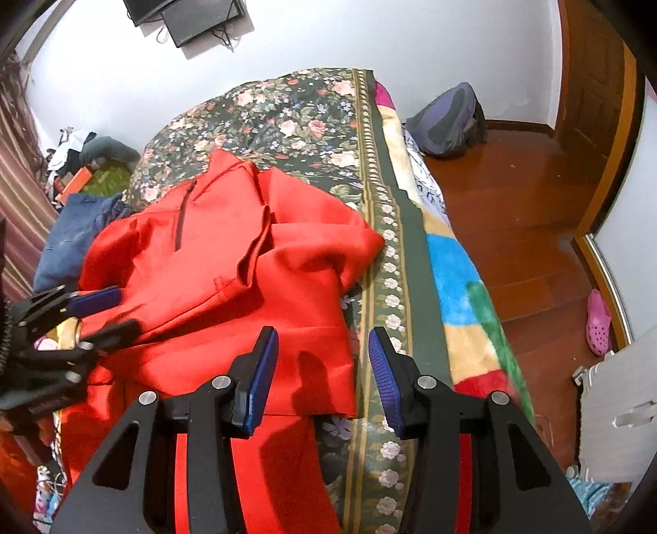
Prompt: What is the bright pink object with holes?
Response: A clog-style shoe

Prompt: I want the one farther from the camera, the floral cover at pixel column 295, row 119 or the purple backpack at pixel column 448, row 123.
Response: purple backpack

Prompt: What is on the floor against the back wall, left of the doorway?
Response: It is a dark greyish-purple backpack.

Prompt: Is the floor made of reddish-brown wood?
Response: Yes, the floor is reddish-brown wood.

